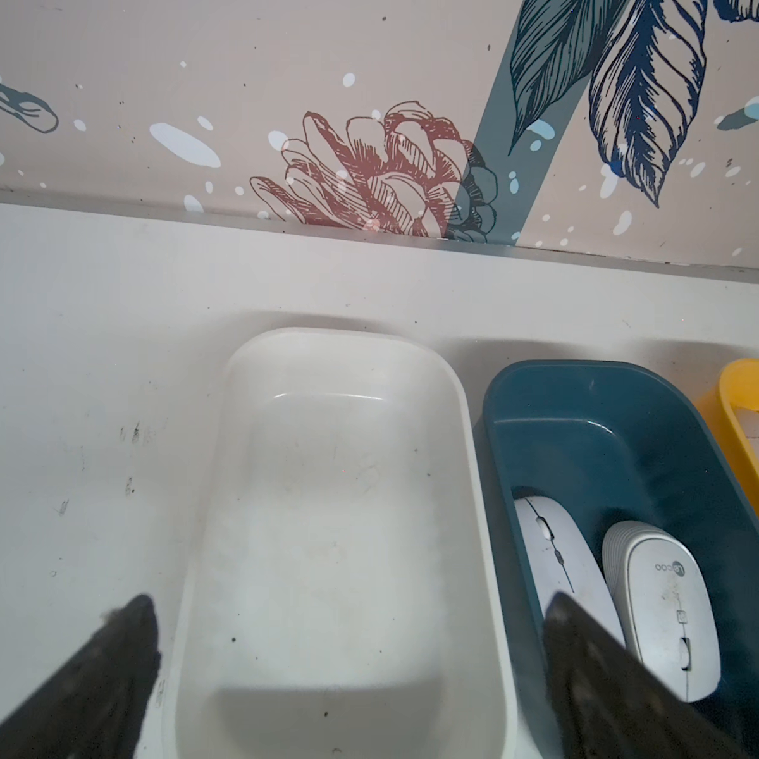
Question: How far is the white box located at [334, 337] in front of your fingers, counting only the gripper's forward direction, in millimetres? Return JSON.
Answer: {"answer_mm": 219}

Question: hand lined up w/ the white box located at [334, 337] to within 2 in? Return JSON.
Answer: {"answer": true}

